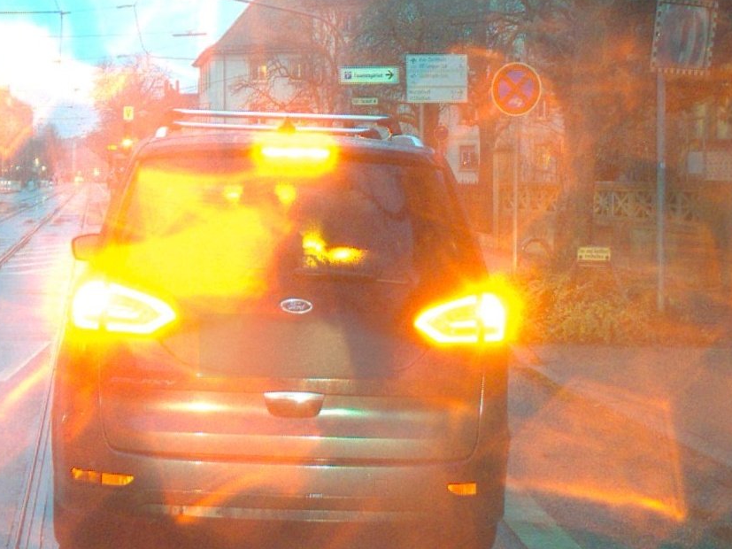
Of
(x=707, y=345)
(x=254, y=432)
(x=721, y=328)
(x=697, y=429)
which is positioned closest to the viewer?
(x=254, y=432)

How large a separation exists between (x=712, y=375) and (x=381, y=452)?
767 cm

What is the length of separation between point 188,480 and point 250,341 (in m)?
0.54

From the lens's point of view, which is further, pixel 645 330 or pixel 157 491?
pixel 645 330

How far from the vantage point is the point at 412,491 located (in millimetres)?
5181

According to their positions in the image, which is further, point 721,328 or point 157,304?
point 721,328

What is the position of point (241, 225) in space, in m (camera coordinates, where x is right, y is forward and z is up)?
(-0.45, 5.16, 0.17)

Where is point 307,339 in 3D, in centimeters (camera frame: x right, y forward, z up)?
(-21, 519, -22)

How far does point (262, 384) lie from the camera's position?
5.16 meters

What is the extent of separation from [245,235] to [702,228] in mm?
16564

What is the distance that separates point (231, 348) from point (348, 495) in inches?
25.3

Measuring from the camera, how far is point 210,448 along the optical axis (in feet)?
16.8

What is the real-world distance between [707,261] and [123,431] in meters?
16.5

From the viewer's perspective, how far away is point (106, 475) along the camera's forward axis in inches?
206

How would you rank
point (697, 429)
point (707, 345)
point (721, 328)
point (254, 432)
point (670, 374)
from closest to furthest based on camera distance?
point (254, 432) → point (697, 429) → point (670, 374) → point (707, 345) → point (721, 328)

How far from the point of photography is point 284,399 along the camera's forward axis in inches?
203

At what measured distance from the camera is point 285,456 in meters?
5.13

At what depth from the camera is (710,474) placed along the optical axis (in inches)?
331

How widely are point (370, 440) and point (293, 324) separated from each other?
0.48m

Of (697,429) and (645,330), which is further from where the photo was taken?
(645,330)

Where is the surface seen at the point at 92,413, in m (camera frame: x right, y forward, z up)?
(-0.98, 5.12, -0.48)

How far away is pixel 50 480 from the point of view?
5.14 meters

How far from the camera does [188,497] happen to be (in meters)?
5.10
